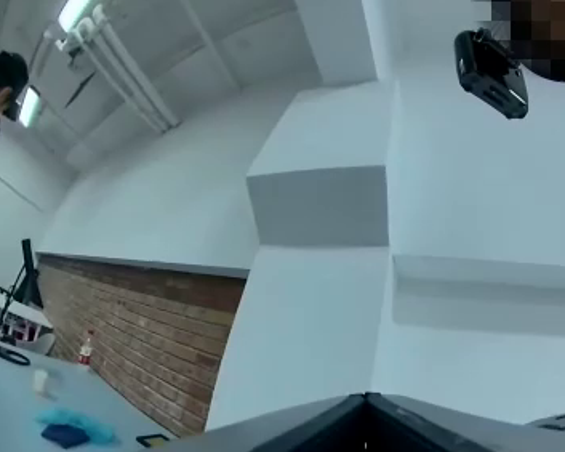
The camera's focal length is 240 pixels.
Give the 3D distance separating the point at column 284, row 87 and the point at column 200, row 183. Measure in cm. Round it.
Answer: 93 centimeters
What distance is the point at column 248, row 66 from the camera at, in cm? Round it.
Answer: 187 centimeters
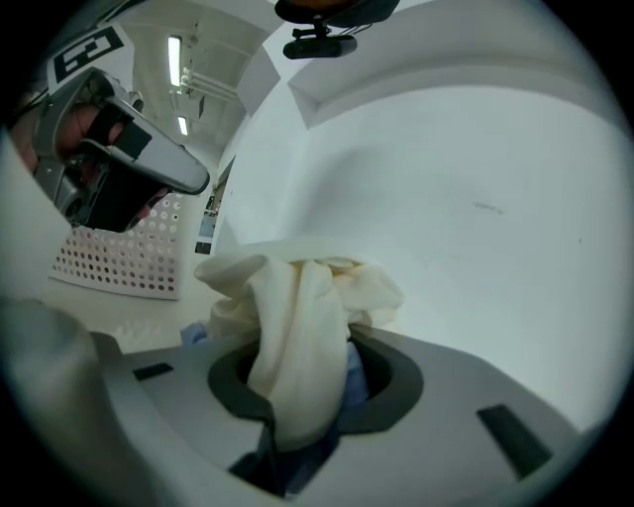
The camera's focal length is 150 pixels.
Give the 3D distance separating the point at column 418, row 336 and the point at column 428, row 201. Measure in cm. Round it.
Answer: 22 centimeters
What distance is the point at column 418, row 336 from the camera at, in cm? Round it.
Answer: 19 centimeters
